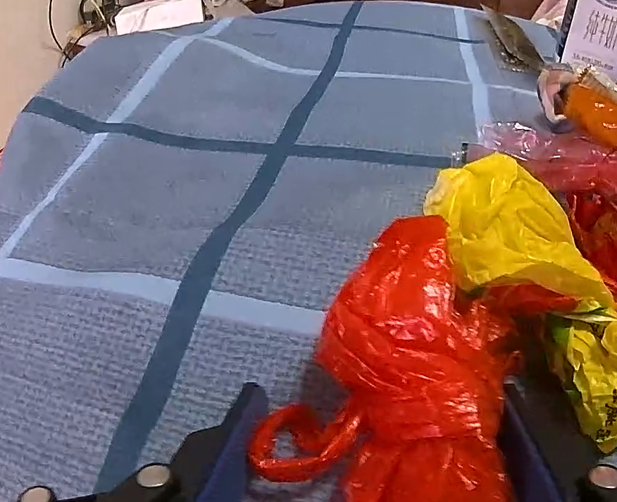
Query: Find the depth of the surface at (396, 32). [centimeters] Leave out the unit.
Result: 34.9
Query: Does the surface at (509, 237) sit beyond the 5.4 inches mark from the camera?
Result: Nope
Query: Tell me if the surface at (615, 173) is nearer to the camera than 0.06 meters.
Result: Nope
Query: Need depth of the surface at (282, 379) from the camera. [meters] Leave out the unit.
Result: 0.126
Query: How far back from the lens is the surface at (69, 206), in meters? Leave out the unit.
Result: 0.185
